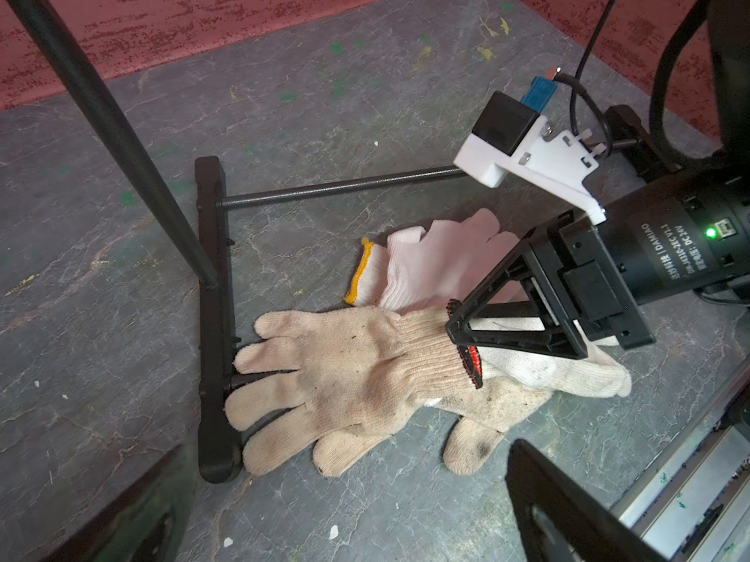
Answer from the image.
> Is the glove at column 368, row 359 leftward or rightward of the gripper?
Right
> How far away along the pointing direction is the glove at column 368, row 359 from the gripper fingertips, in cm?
15.8 centimeters
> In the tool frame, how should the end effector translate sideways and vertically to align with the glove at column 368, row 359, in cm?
Right 1.6 centimeters, down 10.0 centimeters
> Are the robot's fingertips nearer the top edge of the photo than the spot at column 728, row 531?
Yes
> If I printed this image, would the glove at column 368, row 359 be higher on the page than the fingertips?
Yes
